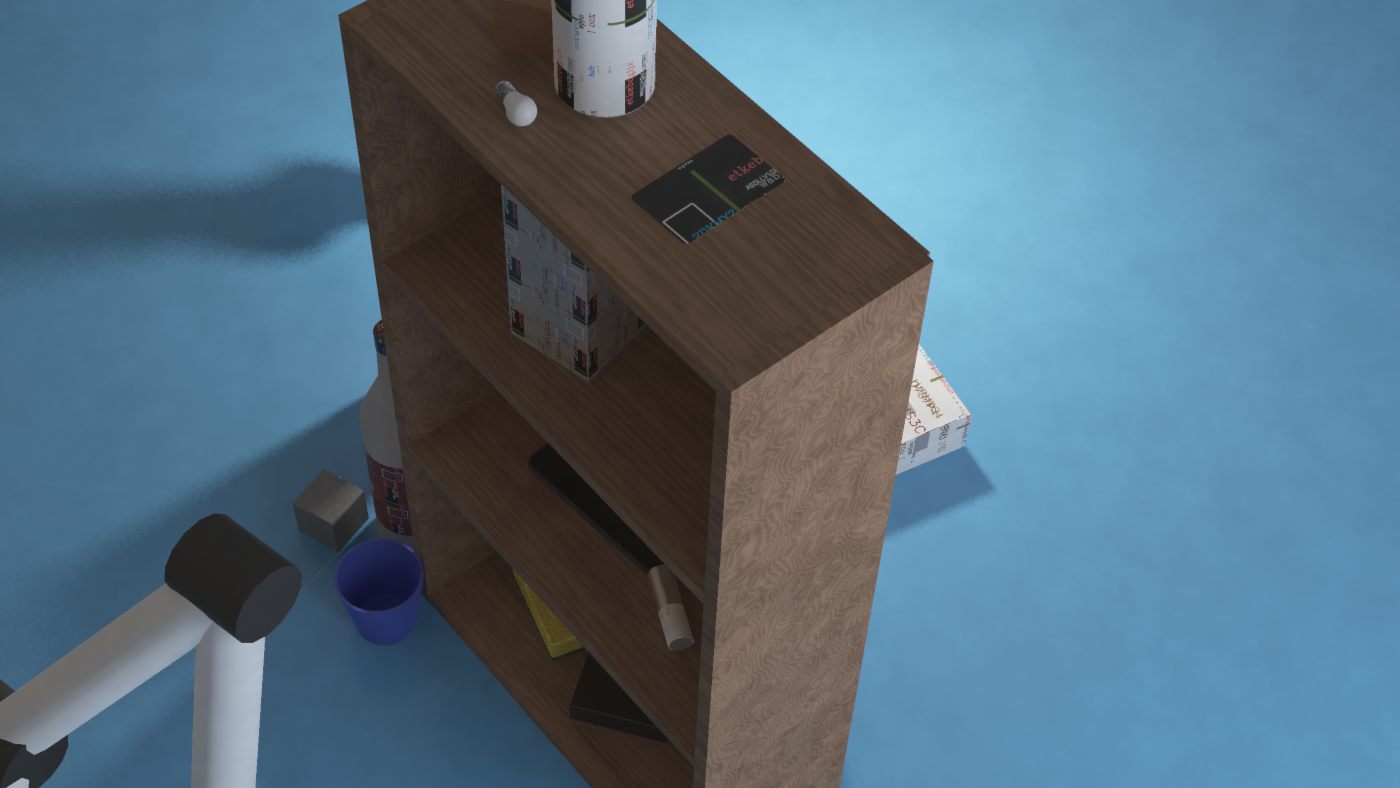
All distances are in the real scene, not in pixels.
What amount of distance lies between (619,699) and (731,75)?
0.85 metres

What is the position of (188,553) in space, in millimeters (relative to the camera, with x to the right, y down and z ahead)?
(-337, 105, 1385)

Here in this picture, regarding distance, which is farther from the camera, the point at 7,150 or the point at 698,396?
the point at 7,150

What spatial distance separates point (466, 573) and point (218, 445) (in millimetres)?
301

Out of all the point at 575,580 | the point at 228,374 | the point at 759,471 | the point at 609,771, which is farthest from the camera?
the point at 228,374

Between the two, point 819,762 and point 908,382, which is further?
point 819,762

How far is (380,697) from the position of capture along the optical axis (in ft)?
6.33

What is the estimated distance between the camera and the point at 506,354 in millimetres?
1549

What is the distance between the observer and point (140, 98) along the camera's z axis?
2387mm

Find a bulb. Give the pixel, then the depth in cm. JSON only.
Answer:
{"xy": [516, 104], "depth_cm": 134.4}

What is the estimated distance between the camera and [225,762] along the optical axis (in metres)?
1.50

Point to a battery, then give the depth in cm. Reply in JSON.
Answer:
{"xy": [670, 608], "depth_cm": 167.6}

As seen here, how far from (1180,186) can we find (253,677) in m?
1.31

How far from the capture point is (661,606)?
168.0cm

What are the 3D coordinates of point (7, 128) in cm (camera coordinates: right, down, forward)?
(-77.5, -29.7, 235.2)

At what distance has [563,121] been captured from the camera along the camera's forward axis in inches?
53.63

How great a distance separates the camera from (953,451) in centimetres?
211.8

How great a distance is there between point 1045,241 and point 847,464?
95.0 centimetres

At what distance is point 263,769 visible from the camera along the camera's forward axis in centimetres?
188.1
